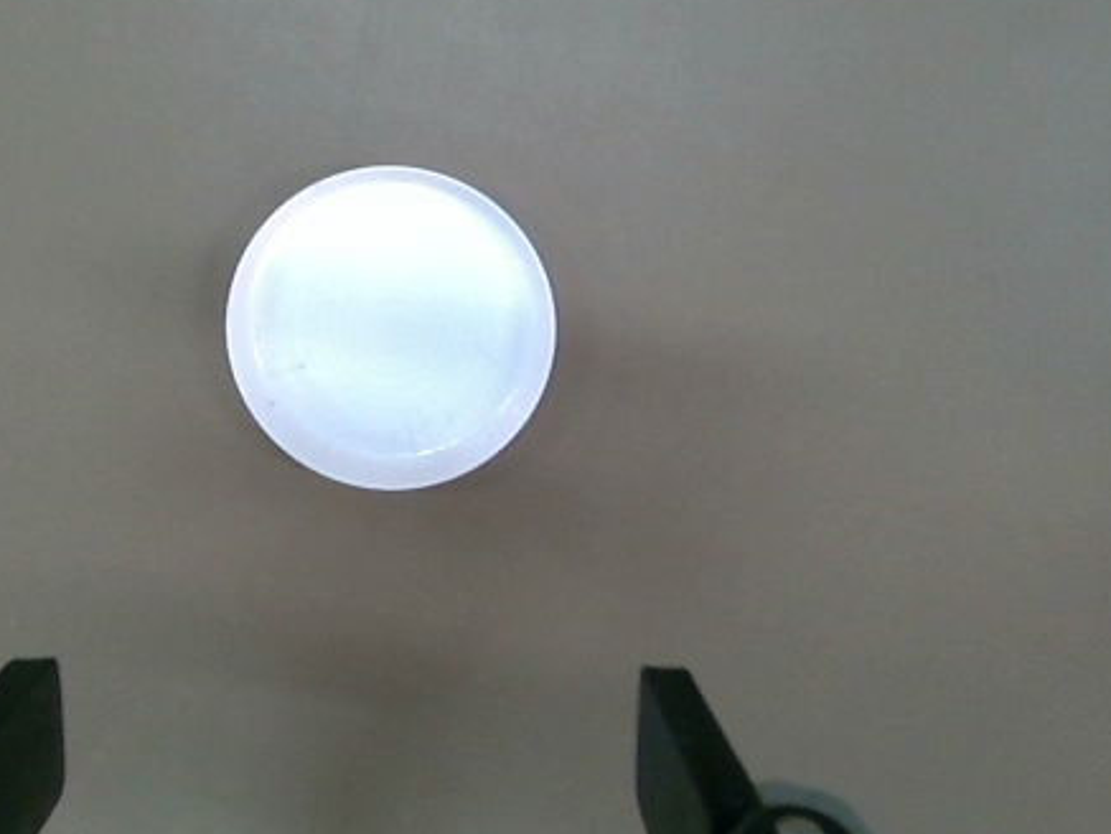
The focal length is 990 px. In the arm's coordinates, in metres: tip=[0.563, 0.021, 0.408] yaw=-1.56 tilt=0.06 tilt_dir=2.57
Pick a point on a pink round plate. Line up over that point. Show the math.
Pink round plate: pixel (390, 329)
Spot straight below the gripper: (419, 320)
Error right in the picture: about -0.017 m
Error up in the picture: about -0.005 m
Picture right, in the arm's axes = (cos(yaw), sin(yaw)) = (cos(-1.56), sin(-1.56)) = (0.011, -1.000)
Picture up, in the arm's axes = (-sin(yaw), cos(yaw)) = (1.000, 0.011)
Move = error right * picture right + error up * picture up = -0.017 * (0.011, -1.000) + (-0.005) * (1.000, 0.011) = (-0.005, 0.017) m
Goal = tip + move = (0.563, 0.021) + (-0.005, 0.017) = (0.558, 0.038) m
Distance to move = sqrt((-0.005)^2 + 0.017^2) = 0.018 m
Lined up already (within 0.02 m)? 0.018 < 0.02, so yes
